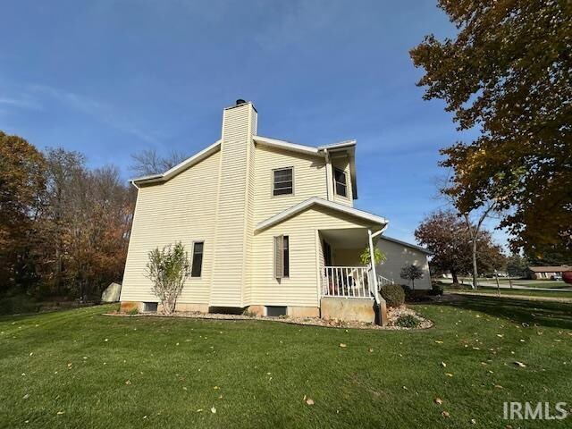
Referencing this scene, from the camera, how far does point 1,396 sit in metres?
3.96

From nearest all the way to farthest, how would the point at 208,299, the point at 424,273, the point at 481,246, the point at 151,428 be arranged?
the point at 151,428 < the point at 208,299 < the point at 424,273 < the point at 481,246

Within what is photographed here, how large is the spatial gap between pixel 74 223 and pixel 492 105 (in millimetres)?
26975

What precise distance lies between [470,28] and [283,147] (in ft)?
26.1

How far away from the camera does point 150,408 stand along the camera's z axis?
3.48m

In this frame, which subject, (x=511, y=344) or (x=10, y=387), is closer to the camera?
(x=10, y=387)

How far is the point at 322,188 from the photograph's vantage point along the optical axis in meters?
11.1

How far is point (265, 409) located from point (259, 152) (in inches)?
414

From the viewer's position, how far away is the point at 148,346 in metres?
6.31

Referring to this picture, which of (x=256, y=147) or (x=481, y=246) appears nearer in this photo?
(x=256, y=147)

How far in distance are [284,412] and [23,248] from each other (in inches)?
1103

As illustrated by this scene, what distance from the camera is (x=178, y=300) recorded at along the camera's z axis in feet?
36.3

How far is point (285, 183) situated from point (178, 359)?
8059 mm

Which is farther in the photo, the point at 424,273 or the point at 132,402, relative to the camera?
the point at 424,273

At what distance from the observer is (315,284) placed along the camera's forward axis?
9.47 meters

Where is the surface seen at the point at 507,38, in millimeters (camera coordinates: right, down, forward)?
(6198, -4921, 7309)

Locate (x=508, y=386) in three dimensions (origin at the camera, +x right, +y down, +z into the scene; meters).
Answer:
(3.33, 2.58, 3.91)

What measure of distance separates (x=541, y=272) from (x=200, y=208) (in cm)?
8849

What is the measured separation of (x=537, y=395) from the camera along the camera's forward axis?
3668mm

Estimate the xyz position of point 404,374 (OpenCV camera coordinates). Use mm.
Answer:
(1979, 2681, 4359)

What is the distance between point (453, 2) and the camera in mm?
9188

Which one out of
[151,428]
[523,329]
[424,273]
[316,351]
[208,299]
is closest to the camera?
[151,428]

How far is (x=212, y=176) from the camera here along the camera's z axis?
12.2m
